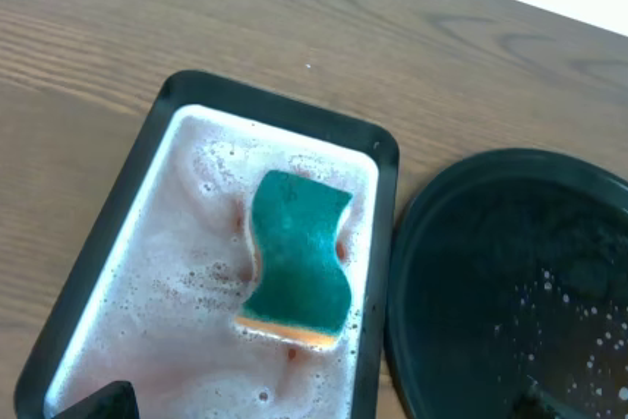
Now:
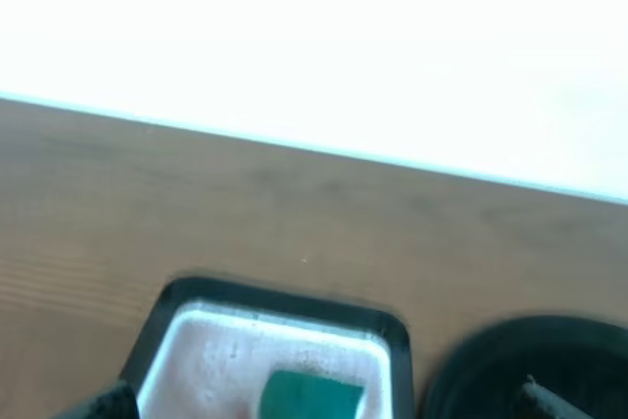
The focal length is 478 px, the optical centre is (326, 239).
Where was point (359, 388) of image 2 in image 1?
[346, 194]
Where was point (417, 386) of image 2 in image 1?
[399, 200]
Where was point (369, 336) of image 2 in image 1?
[362, 148]
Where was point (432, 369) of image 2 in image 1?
[416, 187]
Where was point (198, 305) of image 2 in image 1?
[199, 102]
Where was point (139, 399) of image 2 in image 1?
[144, 183]
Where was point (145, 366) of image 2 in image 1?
[149, 154]
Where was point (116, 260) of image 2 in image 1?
[115, 45]
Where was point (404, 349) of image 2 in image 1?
[393, 164]
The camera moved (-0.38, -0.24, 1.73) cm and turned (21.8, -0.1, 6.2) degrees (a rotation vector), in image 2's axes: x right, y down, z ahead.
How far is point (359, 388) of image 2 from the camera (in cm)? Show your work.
Match in image 1: (346, 194)
Lens distortion: small
With the camera's turn undone = (346, 194) rotated by (-21.8, 0.1, -6.2) degrees = (353, 377)
Disparity in y = 377 - 388 = -11 px
Pixels from centre = 377 - 239 = 138 px
Depth = (focal length * move down - pixels from centre * move ahead) / disparity = (478 * (-0.24) - 138 * 1.73) / (-11) = (-114.72 - 238.74) / (-11) = -353.46 / (-11) = 32.1 cm
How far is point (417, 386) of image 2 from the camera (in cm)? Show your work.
Match in image 1: (399, 200)
Lens distortion: small
With the camera's turn undone = (399, 200) rotated by (-21.8, 0.1, -6.2) degrees = (408, 378)
Disparity in x = 408 - 417 = -9 px, too small to triangulate
Depth by eye ~ 36.8 cm
